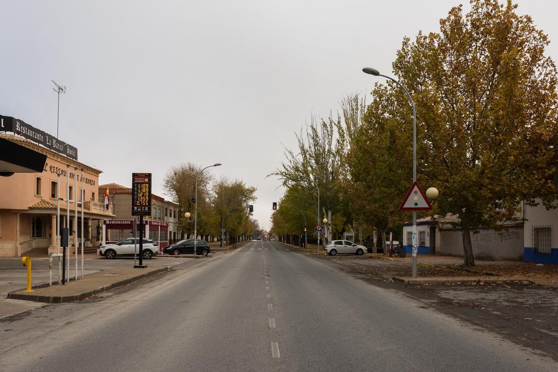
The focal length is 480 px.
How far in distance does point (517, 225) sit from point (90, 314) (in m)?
27.8

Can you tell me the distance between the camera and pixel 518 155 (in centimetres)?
2019

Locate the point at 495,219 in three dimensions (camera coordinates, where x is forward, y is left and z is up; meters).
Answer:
(21.09, -9.41, -1.46)

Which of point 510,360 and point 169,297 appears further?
point 169,297

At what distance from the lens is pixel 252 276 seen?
2100cm

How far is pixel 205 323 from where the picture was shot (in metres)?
9.12

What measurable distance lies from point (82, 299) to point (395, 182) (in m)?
15.3

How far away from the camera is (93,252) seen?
1785 inches

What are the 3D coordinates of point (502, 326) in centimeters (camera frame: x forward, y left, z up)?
(934, -430, -271)

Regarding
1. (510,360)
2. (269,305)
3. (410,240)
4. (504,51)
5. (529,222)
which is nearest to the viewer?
(510,360)

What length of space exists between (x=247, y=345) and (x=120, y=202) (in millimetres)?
60660

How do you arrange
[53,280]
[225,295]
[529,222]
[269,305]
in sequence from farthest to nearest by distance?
[529,222] → [53,280] → [225,295] → [269,305]

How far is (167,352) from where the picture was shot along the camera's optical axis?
22.3 ft

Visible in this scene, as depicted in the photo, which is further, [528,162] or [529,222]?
[529,222]

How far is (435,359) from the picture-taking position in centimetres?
649

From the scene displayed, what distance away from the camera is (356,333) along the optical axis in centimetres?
823

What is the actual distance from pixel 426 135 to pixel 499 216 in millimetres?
4651

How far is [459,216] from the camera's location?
74.9 ft

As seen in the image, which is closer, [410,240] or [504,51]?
[504,51]

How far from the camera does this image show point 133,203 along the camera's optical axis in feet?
81.4

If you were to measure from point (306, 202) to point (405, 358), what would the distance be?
52847mm

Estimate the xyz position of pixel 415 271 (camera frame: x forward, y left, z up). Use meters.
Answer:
(18.05, -5.09, -3.18)

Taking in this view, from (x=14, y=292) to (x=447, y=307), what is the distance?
38.4 ft
